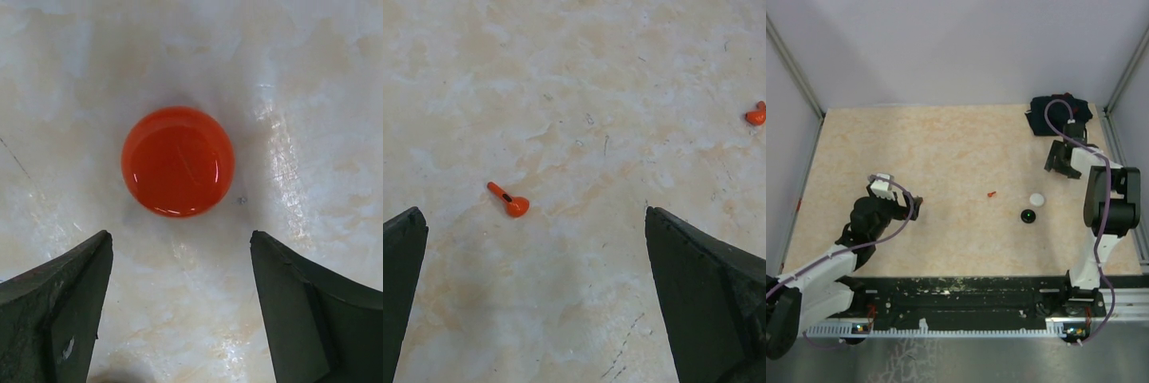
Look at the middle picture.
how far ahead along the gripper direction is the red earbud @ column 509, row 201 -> 6.2 centimeters
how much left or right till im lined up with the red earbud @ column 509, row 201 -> 1.8 centimeters left
